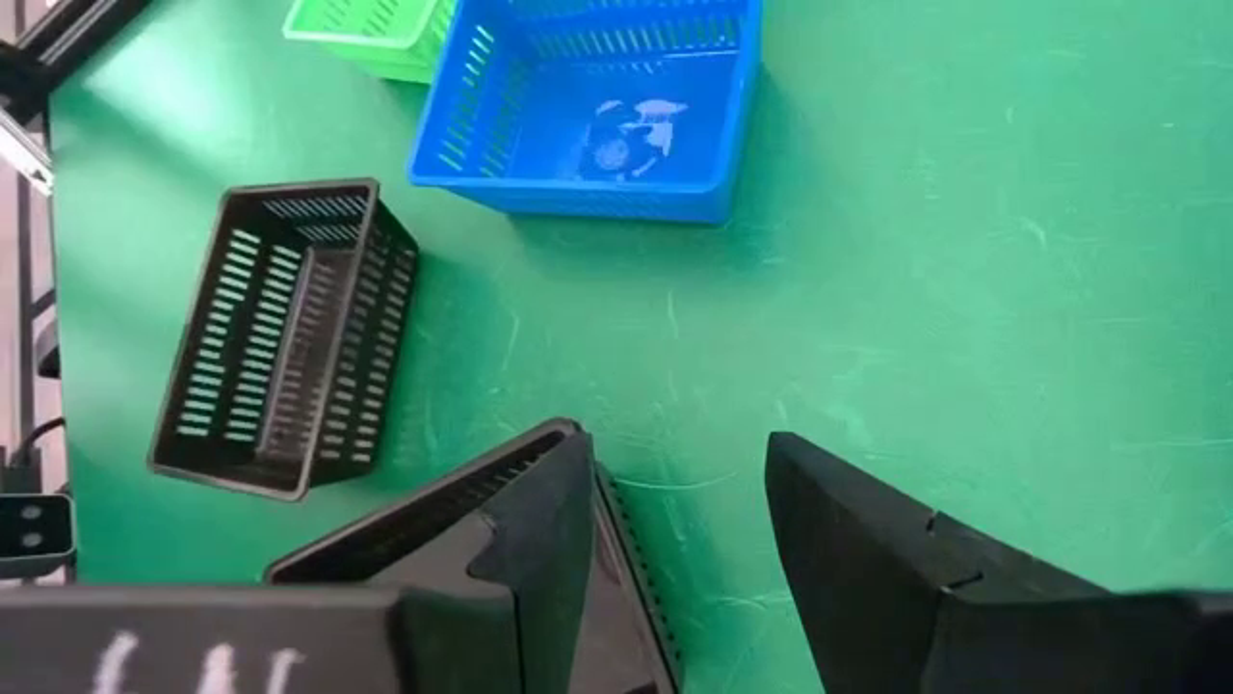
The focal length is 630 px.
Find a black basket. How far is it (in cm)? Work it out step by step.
Pixel: (272, 417)
Edge pixels: (193, 309), (398, 356)
Apparent span = √((398 − 193)² + (356 − 309)²) = 210 px
True span ≈ 11.2 cm
Depth = focal length × true span ÷ apparent span = 630 × 11.2 ÷ 210 = 33.6 cm
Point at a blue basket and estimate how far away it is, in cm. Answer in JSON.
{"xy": [588, 108], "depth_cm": 32.4}
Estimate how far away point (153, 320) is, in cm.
42.9
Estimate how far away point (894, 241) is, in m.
0.252
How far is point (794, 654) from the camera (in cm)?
23.0
